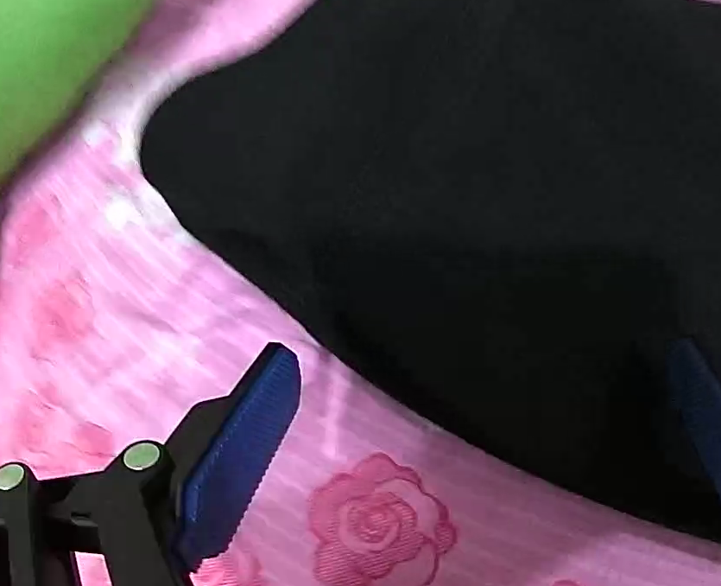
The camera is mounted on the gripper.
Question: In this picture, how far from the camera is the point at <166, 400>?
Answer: approx. 0.159 m

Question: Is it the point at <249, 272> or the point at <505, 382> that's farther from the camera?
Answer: the point at <249, 272>

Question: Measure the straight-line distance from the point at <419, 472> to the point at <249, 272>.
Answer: approx. 0.080 m

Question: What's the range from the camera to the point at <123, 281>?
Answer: approx. 0.184 m

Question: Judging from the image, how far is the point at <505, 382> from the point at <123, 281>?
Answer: approx. 0.138 m

